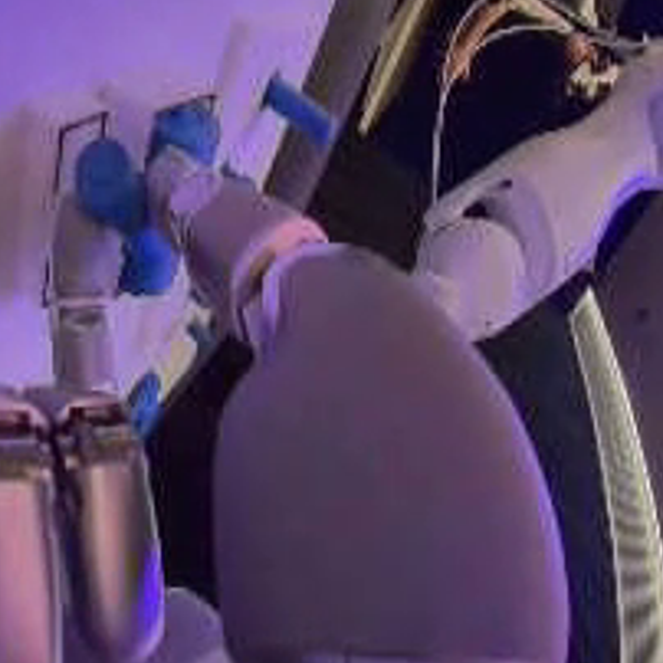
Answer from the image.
From the viewpoint of this photo, point 549,352 is 92.1 inches away.
From the viewpoint of this photo, point 530,274 is 16.1 inches away.
From the viewpoint of this photo, point 543,402 is 80.0 inches away.
From the viewpoint of this photo, point 493,214 is 16.0 inches away.
From the viewpoint of this photo, point 57,116 is 4.0 inches away.
From the viewpoint of this photo, point 70,93 is 4.0 inches away.
The estimated distance from point 530,274 to point 549,457 is 65.7 inches.
From where the picture was taken, point 549,457 is about 72.0 inches away.
